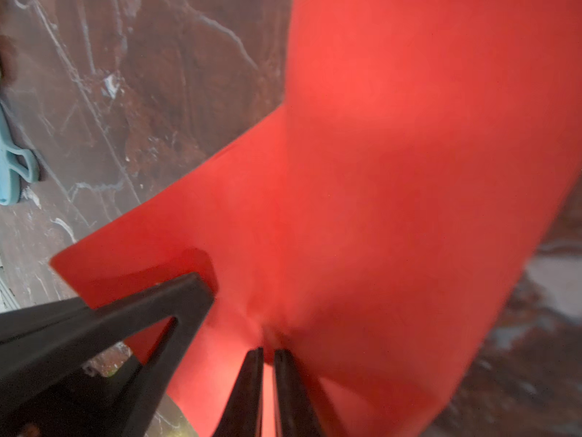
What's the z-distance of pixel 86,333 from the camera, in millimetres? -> Somewhere near 71 millimetres.
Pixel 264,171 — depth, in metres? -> Looks like 0.080 metres.
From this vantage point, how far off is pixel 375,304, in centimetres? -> 7.1 centimetres or so.
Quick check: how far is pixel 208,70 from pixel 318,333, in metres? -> Somewhere around 0.092 metres.
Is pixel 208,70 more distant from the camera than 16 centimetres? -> no
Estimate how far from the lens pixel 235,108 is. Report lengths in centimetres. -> The camera is 8.2 centimetres from pixel 235,108.
